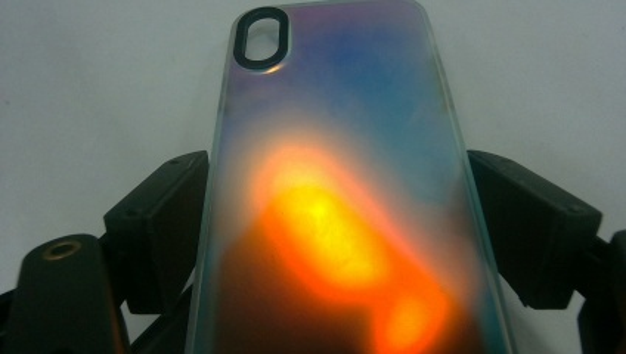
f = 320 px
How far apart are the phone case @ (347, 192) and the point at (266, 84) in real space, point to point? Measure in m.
Just about 0.041 metres.
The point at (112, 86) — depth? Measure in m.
About 0.129 metres.
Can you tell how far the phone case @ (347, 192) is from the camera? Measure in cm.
Somewhere near 7.6 centimetres.
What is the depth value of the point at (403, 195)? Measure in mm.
The camera is 74 millimetres from the point at (403, 195).
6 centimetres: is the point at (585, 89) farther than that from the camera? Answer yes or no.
yes
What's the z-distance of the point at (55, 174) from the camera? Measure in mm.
Looks like 114 millimetres.
